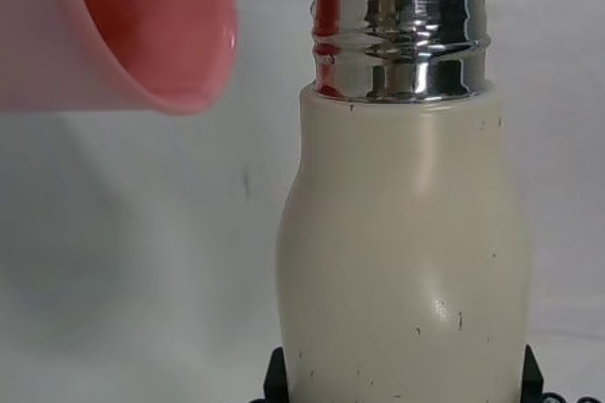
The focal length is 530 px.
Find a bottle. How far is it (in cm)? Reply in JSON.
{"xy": [405, 250], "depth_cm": 11.5}
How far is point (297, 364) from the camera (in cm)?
13.5
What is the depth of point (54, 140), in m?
0.19
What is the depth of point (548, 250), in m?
0.49
